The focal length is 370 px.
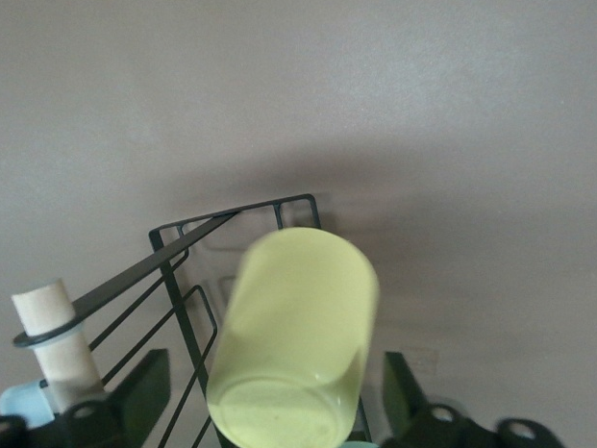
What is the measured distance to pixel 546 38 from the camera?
22.0 centimetres

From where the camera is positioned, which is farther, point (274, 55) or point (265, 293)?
point (274, 55)

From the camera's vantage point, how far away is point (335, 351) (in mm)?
148

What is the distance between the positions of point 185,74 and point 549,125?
24.4cm

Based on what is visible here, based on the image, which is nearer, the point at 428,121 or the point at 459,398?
the point at 428,121

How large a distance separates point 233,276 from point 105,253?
0.367 ft

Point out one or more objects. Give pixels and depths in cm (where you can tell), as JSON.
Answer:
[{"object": "wire holder", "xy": [177, 273]}, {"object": "yellow cup", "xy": [291, 329], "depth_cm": 15.1}]

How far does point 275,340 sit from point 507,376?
0.732 feet

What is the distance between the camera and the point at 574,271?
0.25 metres

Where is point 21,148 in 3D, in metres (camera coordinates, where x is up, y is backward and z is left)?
(0.060, -0.299, 0.222)

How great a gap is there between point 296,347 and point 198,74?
0.670ft

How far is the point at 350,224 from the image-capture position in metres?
0.27

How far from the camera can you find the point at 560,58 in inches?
8.71

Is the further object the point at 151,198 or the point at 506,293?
the point at 151,198

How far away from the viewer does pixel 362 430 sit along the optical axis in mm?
308

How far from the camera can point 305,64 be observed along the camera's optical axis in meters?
0.25

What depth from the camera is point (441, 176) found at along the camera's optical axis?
0.820 ft

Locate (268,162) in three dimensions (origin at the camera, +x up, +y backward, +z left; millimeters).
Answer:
(44, -268, 21)
